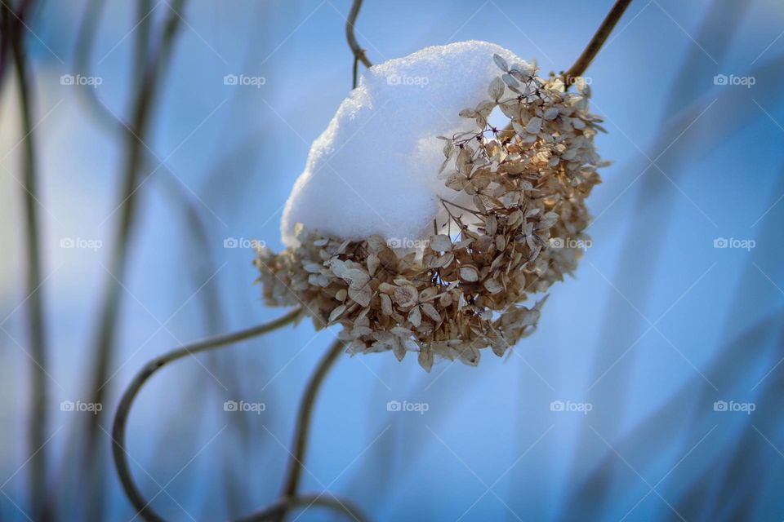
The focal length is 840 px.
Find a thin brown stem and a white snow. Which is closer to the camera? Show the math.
Thin brown stem: at (306, 419), depth ~ 33.8 cm
White snow: at (392, 145), depth ~ 25.7 cm
Depths: 25.7 < 33.8
Answer: white snow
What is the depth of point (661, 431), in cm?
40.7
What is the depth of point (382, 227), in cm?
25.7
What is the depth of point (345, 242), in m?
0.26
